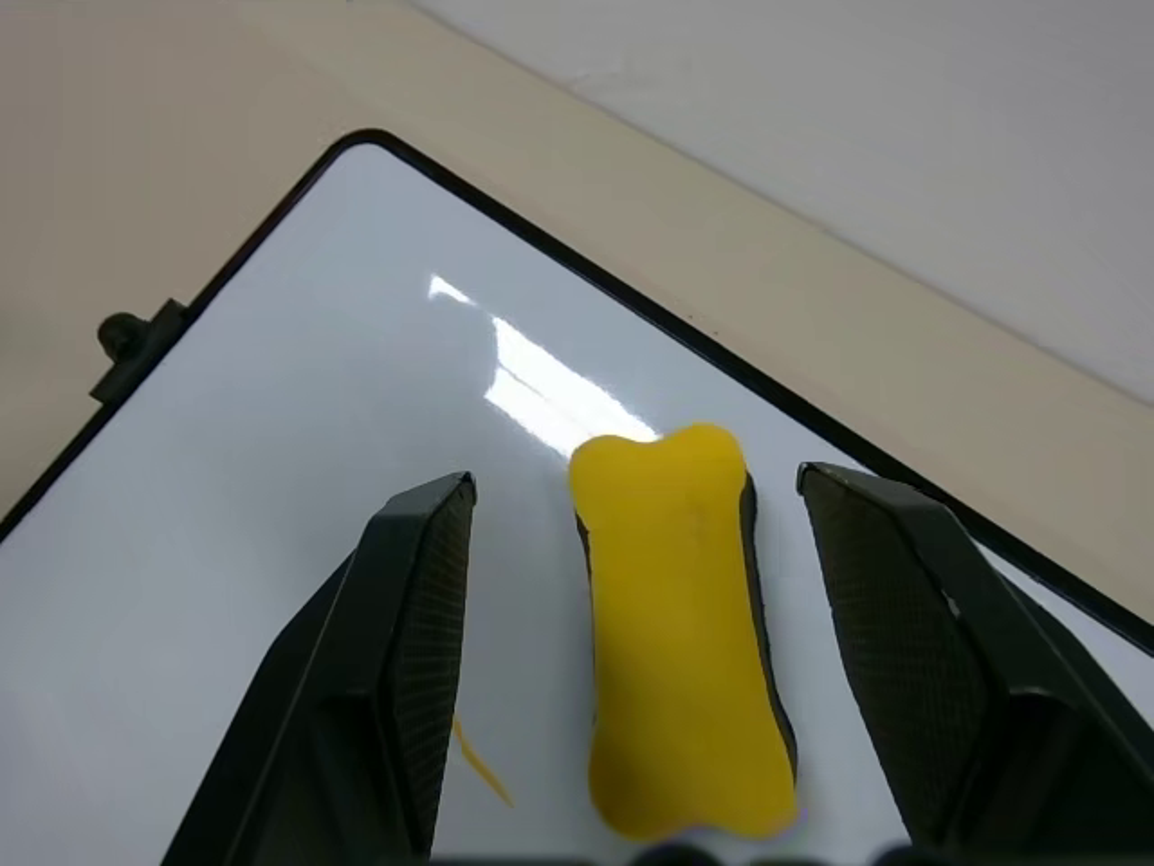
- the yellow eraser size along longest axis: 72 millimetres
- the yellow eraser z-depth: 132 millimetres
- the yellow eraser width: 32 millimetres
